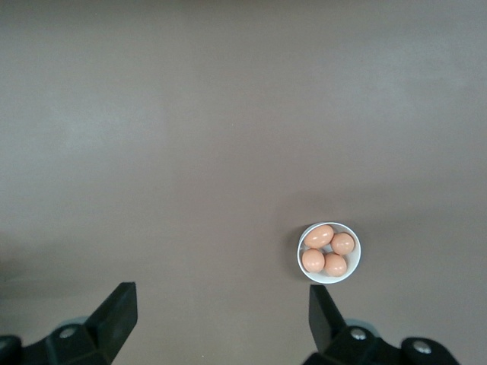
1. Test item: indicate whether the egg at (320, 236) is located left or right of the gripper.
right
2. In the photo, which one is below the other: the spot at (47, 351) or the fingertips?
the spot at (47, 351)
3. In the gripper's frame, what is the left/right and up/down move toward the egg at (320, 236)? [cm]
15.4 right / 8.1 down
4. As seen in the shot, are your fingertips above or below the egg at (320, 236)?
below
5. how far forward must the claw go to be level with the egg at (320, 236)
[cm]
37.2
